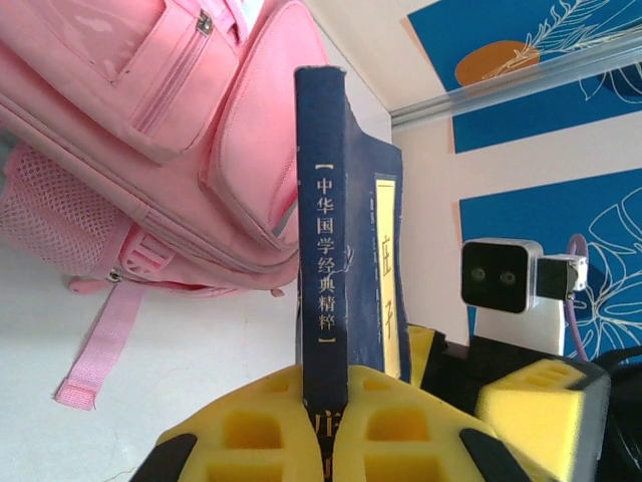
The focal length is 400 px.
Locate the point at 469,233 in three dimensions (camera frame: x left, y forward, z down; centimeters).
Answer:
(-30.9, 81.8, -1.4)

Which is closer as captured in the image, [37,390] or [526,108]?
[37,390]

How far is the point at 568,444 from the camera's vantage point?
0.144 m

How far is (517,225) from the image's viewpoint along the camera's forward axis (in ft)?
2.544

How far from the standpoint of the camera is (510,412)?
0.485 feet

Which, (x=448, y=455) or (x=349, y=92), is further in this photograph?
(x=349, y=92)

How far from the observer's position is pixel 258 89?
0.306 m

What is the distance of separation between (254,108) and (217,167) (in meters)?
0.061

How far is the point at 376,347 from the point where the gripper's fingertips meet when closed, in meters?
0.055

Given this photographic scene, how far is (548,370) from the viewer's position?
0.182 m

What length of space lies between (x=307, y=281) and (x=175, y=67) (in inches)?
8.59

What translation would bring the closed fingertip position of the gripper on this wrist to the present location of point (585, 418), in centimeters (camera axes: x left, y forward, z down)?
(-10.1, 5.8, 3.4)

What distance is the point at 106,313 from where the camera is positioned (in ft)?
0.989

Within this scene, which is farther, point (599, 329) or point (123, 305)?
point (599, 329)

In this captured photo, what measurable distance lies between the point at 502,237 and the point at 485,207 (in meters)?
0.074

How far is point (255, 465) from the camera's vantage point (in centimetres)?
6.0

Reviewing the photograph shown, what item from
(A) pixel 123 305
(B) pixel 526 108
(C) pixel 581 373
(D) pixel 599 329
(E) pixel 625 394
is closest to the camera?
(C) pixel 581 373

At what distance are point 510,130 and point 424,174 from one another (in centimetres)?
19.6

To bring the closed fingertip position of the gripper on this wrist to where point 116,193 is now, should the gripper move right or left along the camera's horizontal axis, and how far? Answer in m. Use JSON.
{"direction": "left", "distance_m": 0.120}

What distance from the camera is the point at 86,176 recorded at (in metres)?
0.212

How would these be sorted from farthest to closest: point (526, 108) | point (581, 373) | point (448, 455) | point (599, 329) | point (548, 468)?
point (526, 108)
point (599, 329)
point (581, 373)
point (548, 468)
point (448, 455)

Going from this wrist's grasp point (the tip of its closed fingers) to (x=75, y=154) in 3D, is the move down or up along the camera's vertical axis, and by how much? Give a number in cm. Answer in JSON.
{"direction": "up", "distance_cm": 8.1}

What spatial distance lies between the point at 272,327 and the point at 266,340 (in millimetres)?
18

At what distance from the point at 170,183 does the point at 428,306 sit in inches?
26.67

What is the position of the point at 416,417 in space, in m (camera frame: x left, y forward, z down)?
(-0.017, 0.070, 0.031)

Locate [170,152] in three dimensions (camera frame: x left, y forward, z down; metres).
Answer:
(0.091, 0.235, -0.053)

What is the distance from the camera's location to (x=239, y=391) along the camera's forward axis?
7.9 centimetres
